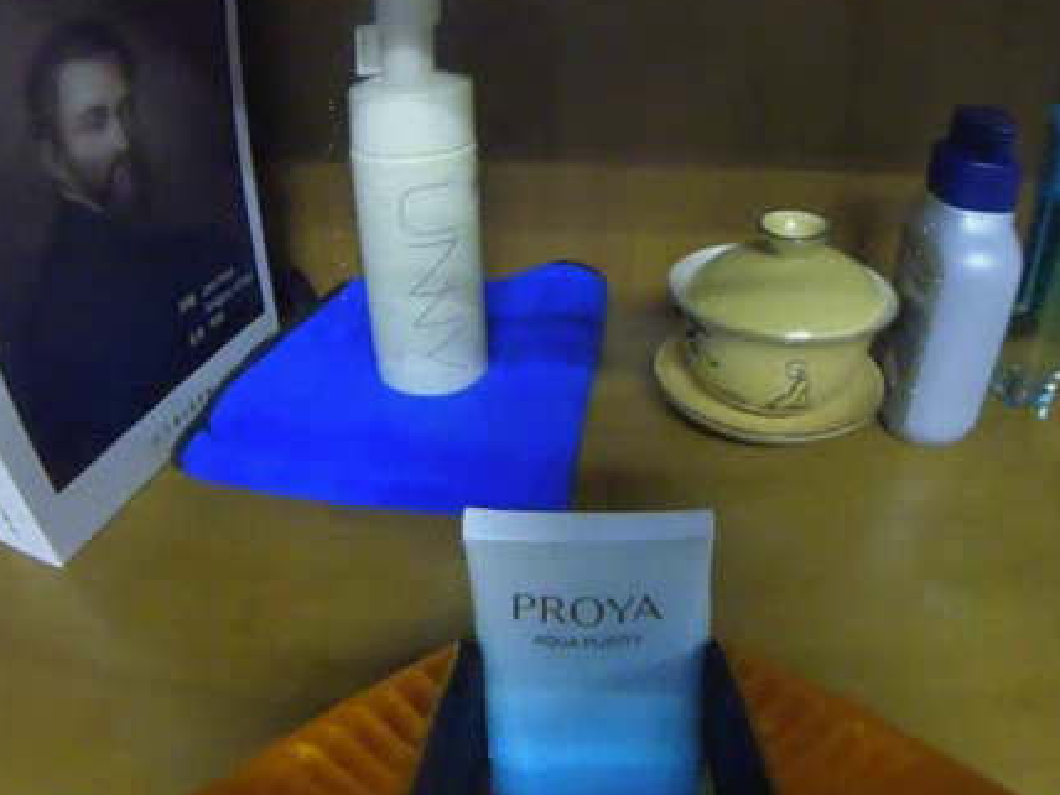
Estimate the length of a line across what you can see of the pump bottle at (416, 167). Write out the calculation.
Physical size ≈ 4.2 cm
Edge pixels: (354, 171), (477, 164)
Size in the image = √((477 - 354)² + (171 - 164)²) = 123 px
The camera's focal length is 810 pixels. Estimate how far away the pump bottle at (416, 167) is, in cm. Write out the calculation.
Distance = focal length · physical size / size in the image = 810 · 4.2 / 123 = 27.7 cm
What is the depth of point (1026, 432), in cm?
29.4
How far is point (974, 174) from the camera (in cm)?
24.2
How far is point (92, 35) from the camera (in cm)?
20.4
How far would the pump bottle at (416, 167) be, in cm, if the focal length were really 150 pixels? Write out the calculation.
Distance = focal length · physical size / size in the image = 150 · 4.2 / 123 = 5.1 cm
